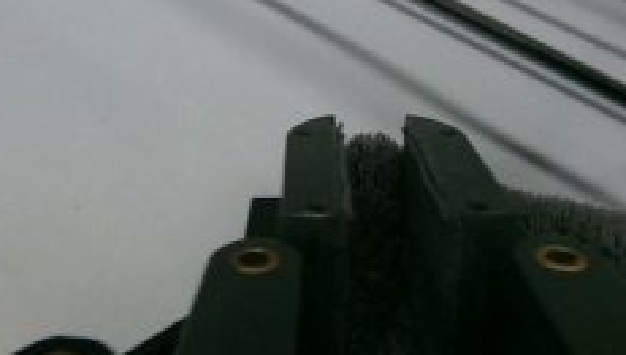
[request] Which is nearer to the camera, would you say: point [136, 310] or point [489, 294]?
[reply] Point [489, 294].
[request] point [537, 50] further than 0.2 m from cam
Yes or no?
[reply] No.
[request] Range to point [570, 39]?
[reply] Roughly 0.149 m.
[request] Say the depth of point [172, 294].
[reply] Roughly 0.131 m.
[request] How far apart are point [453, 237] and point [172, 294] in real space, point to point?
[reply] Roughly 0.075 m.
